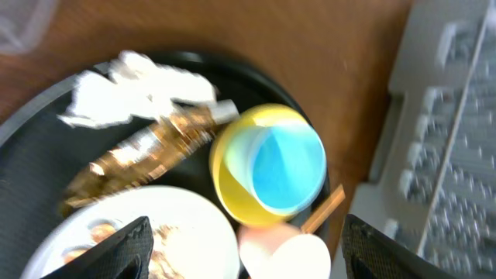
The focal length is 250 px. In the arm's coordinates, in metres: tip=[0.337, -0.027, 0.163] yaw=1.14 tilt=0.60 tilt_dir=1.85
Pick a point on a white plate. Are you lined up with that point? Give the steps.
White plate: pixel (174, 206)
Going straight down, the gripper lands at: (170, 164)
Offset right in the picture ≈ 0.005 m
Offset up in the picture ≈ -0.045 m
Picture right, in the arm's axes = (cos(yaw), sin(yaw)) = (cos(1.14), sin(1.14)) = (0.418, 0.909)
Picture up, in the arm's axes = (-sin(yaw), cos(yaw)) = (-0.909, 0.418)
Move = offset right × picture right + offset up × picture up = 0.005 × (0.418, 0.909) + (-0.045) × (-0.909, 0.418) = (0.043, -0.014) m
Target = tip + move = (0.337, -0.027) + (0.043, -0.014) = (0.380, -0.041) m
Length of the move = √(0.043² + (-0.014)²) = 0.045 m
Lined up (within 0.02 m)? 0.045 ≥ 0.02, so no
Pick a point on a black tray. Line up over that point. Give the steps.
Black tray: pixel (47, 149)
Going straight down, the gripper lands at: (170, 164)
Offset right in the picture ≈ -0.094 m
Offset up in the picture ≈ 0.016 m
Picture right, in the arm's axes = (cos(yaw), sin(yaw)) = (cos(1.14), sin(1.14)) = (0.418, 0.909)
Picture up, in the arm's axes = (-sin(yaw), cos(yaw)) = (-0.909, 0.418)
Move = offset right × picture right + offset up × picture up = -0.094 × (0.418, 0.909) + 0.016 × (-0.909, 0.418) = (-0.054, -0.079) m
Target = tip + move = (0.337, -0.027) + (-0.054, -0.079) = (0.283, -0.106) m
Length of the move = √((-0.054)² + (-0.079)²) = 0.096 m
Lined up before moving (within 0.02 m)? 0.096 ≥ 0.02, so no
